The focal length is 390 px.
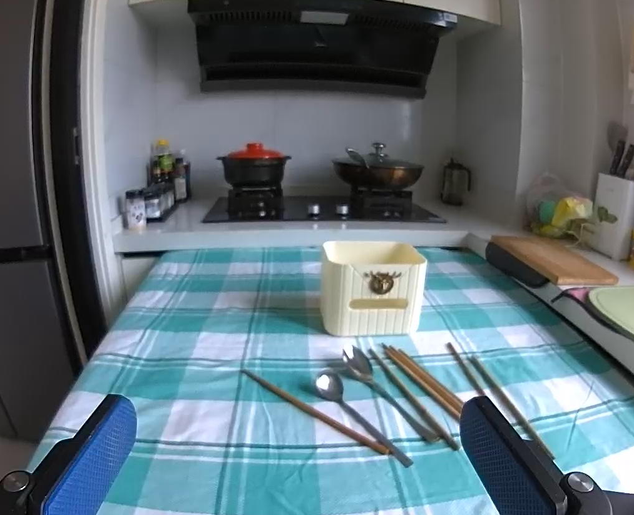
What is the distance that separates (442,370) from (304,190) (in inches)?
45.40

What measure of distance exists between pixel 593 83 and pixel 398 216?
0.833 metres

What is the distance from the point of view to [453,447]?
374 millimetres

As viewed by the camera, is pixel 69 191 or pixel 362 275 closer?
pixel 362 275

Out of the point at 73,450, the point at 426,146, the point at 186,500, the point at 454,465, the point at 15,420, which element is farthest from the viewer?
the point at 426,146

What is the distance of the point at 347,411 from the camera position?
0.441 meters

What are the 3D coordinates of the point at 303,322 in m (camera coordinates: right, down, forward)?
(-0.022, 0.111, 0.659)

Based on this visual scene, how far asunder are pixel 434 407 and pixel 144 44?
1.412 meters

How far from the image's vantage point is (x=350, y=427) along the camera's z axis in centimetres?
41.4

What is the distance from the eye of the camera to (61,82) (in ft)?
2.448

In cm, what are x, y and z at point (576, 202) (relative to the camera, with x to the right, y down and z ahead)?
(77.4, -17.9, 96.0)

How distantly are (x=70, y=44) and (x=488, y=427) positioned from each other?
1.082m

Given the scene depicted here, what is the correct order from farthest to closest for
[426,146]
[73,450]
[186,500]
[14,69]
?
[426,146] → [14,69] → [186,500] → [73,450]

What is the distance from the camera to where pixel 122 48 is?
935 mm

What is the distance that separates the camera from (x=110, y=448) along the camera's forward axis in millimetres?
86

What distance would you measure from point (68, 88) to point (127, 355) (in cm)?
70.4

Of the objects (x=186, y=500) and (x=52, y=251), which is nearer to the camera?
(x=186, y=500)

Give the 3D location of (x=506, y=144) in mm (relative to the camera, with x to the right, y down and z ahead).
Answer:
(660, -404, 1200)

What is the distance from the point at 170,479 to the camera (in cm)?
31.9

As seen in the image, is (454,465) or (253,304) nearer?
(454,465)

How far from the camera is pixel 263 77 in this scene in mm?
1319

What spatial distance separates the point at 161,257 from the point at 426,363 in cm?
77.3

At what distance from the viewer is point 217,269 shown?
0.897m
